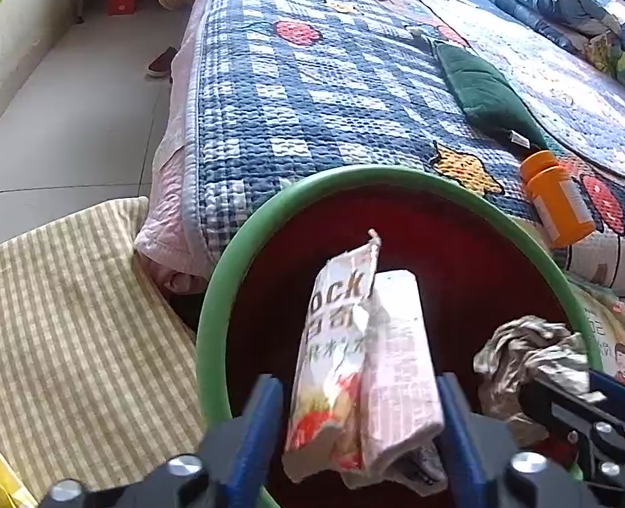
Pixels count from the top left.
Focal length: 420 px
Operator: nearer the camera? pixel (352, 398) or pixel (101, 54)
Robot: Pixel (352, 398).
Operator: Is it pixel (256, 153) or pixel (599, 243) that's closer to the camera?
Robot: Pixel (256, 153).
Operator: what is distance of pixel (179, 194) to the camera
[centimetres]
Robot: ~34 cm.
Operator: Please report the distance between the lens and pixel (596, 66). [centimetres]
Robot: ~136 cm.
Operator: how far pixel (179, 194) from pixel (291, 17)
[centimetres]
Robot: ~50 cm.
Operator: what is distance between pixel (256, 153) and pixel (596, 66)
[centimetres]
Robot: ~176 cm.
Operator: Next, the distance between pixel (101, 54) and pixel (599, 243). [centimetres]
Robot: ~182 cm.
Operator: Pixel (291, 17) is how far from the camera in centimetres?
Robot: ~67 cm.
